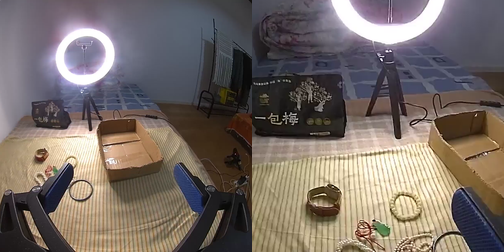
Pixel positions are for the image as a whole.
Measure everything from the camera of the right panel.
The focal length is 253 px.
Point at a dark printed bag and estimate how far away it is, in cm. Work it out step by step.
Location: (296, 110)
Edge pixels: (295, 74), (297, 137)
Span in pixels = sqrt((297 - 295)^2 + (137 - 74)^2) = 63 px
Physical span ≈ 14.8 cm
Distance from the camera = focal length * physical span / span in pixels = 253 * 14.8 / 63 = 59.4 cm
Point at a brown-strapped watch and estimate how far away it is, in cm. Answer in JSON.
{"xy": [325, 203], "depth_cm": 41.9}
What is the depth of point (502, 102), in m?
0.724
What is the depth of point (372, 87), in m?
0.908
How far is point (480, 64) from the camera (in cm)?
192.5
